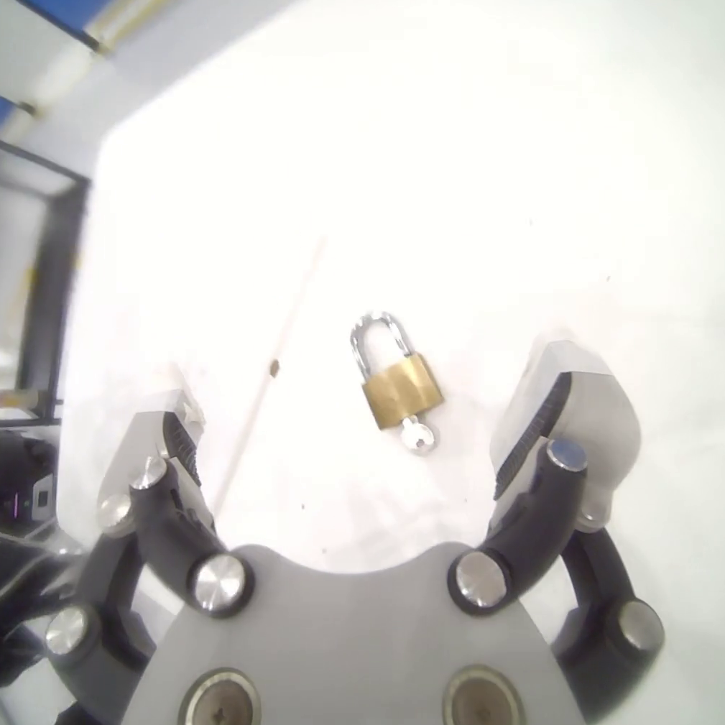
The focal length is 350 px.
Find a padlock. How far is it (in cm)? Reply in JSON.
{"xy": [406, 389], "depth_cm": 21.2}
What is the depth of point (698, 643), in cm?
13.5
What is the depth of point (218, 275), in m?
0.338
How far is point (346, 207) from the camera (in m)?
0.266
